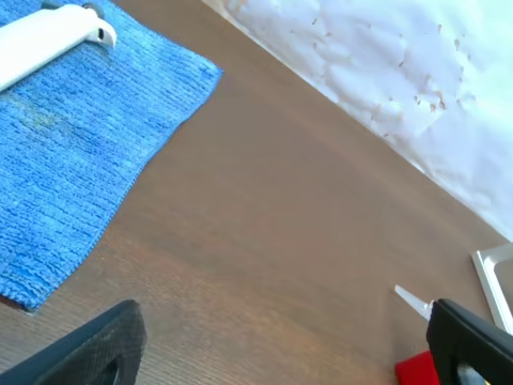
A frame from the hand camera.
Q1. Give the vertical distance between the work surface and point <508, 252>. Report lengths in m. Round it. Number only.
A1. 0.05

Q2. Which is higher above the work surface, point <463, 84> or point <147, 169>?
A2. point <463, 84>

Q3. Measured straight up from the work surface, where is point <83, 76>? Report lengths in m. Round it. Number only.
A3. 0.00

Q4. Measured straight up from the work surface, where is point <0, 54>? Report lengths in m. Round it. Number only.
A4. 0.02

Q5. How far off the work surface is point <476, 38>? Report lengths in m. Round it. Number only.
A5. 0.20

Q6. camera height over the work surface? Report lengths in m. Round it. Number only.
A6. 0.20

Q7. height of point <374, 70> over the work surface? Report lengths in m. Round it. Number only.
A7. 0.08

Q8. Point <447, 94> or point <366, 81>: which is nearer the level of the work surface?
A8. point <366, 81>

